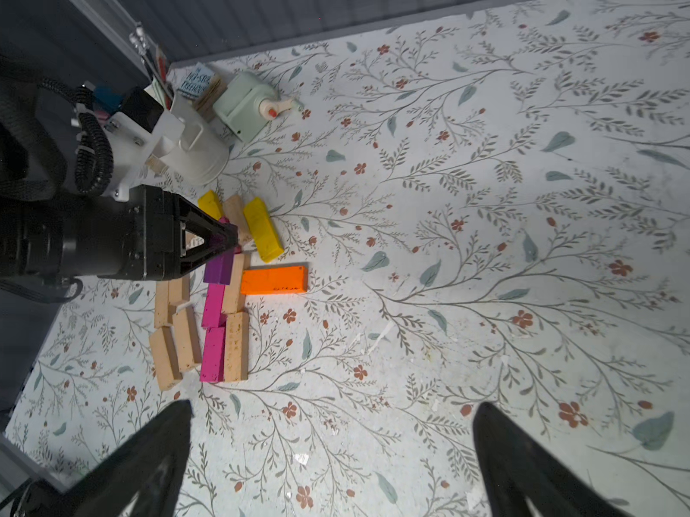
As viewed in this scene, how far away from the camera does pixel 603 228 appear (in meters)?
0.281

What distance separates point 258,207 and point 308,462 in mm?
295

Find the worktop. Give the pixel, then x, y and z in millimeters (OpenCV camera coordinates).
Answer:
(515, 268), at (168, 9, 294)

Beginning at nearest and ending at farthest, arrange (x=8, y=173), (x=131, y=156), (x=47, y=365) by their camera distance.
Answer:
(x=8, y=173), (x=131, y=156), (x=47, y=365)

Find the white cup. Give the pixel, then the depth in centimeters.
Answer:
(196, 151), 41.9 centimeters

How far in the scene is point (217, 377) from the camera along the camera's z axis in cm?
34.4

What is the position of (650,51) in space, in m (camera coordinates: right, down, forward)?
(0.322, -0.204, 0.316)

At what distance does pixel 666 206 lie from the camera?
271 millimetres

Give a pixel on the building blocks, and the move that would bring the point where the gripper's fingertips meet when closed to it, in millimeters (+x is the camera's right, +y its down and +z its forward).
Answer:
(214,309), offset (-170, 13, 280)

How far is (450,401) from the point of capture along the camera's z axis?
27.7 cm

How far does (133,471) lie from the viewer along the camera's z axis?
0.069 meters

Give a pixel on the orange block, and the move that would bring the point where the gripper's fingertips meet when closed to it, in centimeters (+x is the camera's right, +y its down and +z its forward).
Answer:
(274,281), offset (-8.6, -2.3, 26.4)

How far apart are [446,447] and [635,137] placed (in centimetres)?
33.4

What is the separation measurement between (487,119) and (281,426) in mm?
408

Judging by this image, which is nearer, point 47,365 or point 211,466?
point 211,466

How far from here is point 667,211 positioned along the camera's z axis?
0.884ft

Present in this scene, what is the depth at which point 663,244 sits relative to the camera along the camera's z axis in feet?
0.864

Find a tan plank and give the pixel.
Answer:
(233, 287)

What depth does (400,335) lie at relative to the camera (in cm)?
30.9

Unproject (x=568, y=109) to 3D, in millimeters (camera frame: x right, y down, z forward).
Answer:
(244, -152, 325)

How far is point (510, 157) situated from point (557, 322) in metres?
0.169

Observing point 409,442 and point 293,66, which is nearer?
point 409,442
